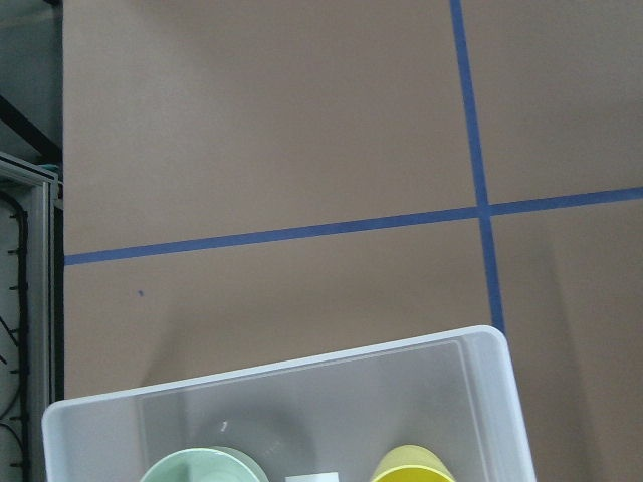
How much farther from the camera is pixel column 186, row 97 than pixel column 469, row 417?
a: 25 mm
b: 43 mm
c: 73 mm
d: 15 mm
c: 73 mm
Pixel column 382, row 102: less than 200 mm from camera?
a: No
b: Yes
a: No
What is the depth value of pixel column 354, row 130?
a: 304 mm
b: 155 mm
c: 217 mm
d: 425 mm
d: 425 mm
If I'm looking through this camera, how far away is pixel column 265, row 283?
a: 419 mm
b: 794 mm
a: 419 mm
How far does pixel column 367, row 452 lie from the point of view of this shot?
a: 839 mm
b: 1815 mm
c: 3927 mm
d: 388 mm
d: 388 mm
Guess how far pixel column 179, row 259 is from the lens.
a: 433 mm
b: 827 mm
a: 433 mm
